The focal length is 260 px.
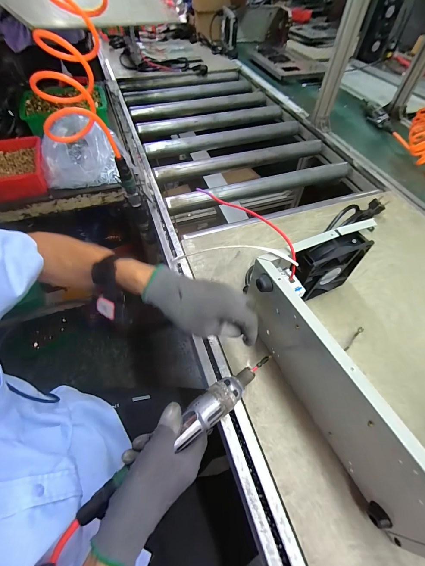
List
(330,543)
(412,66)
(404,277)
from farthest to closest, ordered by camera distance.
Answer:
(412,66) → (404,277) → (330,543)

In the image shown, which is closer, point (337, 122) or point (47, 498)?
point (47, 498)

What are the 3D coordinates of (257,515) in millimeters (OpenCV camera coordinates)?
(55, 283, 314)

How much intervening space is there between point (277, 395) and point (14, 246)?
0.42 meters

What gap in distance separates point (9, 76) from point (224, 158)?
70.7 cm

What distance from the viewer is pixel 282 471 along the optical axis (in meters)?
0.34

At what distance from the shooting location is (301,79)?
1168 millimetres

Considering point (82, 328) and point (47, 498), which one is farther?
point (82, 328)

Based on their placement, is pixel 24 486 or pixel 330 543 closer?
pixel 24 486

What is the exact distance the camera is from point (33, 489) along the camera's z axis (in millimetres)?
274

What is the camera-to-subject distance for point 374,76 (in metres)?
1.27

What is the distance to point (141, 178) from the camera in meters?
0.71

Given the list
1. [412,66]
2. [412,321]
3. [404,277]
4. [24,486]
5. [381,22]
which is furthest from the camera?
[381,22]

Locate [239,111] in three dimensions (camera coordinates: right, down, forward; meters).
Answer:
(0.110, -0.686, 1.033)

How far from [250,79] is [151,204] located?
3.232 ft

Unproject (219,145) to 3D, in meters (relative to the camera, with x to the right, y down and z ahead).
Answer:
(0.026, -0.497, 0.934)

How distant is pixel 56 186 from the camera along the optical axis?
2.149ft

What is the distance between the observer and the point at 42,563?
0.25 metres

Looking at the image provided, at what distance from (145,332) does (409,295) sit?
0.99 meters

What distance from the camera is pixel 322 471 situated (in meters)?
0.34

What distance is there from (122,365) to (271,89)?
141.3 cm

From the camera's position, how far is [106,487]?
30.6 cm

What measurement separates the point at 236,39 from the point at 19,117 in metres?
1.32
